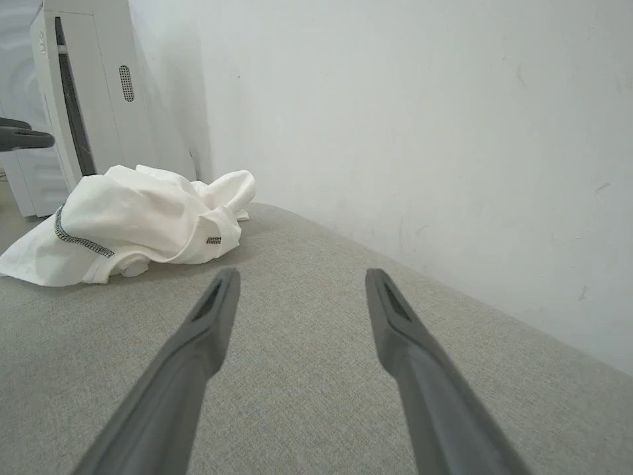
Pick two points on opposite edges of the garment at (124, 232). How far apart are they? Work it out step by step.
Actual span ≈ 11.5 cm
Edges: (111, 167), (133, 275)
Apparent span = √((133 − 111)² + (275 − 167)²) = 110 px
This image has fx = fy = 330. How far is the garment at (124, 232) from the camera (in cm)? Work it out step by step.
Distance from the camera = focal length × actual span ÷ apparent span = 330 × 11.5 ÷ 110 = 34.5 cm
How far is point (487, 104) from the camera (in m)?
0.414
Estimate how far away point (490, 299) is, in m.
0.479
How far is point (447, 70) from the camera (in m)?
0.441
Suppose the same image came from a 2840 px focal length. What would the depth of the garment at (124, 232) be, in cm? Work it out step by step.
Distance from the camera = focal length × actual span ÷ apparent span = 2840 × 11.5 ÷ 110 = 296.9 cm
